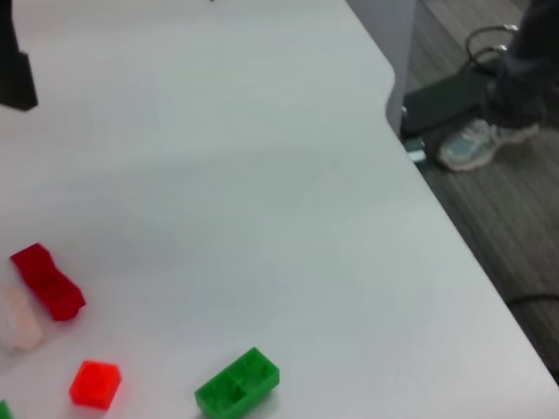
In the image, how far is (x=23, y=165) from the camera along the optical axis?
0.403 m

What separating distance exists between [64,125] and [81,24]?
13.4cm

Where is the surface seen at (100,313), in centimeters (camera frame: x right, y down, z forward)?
(-8.3, 4.9, 32.0)

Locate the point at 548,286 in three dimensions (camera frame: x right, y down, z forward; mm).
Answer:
(463, 133, 1239)

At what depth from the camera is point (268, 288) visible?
32.8 cm

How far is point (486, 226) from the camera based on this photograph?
1.356m

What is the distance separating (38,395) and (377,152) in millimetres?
222

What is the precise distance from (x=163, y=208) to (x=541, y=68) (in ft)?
3.878

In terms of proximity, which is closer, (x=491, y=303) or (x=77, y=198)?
(x=491, y=303)

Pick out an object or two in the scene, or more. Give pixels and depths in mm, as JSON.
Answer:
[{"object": "dark red block", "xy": [47, 279], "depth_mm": 326}]

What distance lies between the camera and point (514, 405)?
0.281 m

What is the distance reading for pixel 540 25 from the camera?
1.329 meters

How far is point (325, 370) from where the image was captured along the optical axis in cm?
29.5

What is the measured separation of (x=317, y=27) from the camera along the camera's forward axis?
0.511 metres

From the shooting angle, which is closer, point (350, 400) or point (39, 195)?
point (350, 400)

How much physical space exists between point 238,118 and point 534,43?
1.087 metres

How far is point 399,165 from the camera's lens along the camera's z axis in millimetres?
391

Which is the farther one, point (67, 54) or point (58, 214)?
point (67, 54)
